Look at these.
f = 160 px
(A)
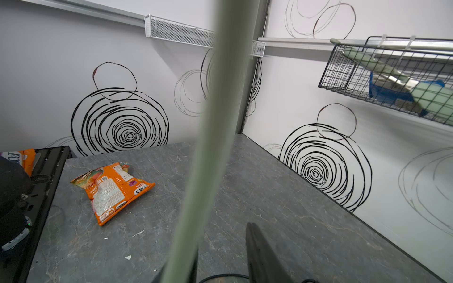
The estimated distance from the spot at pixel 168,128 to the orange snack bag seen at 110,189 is 36 cm.
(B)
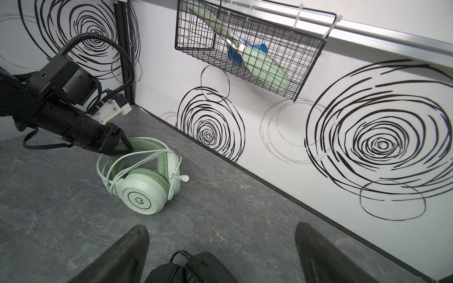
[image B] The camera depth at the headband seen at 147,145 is 41 cm.
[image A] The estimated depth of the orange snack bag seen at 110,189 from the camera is 37 cm.
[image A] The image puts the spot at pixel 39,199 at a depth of 35 cm.
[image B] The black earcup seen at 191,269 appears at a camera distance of 24 cm.
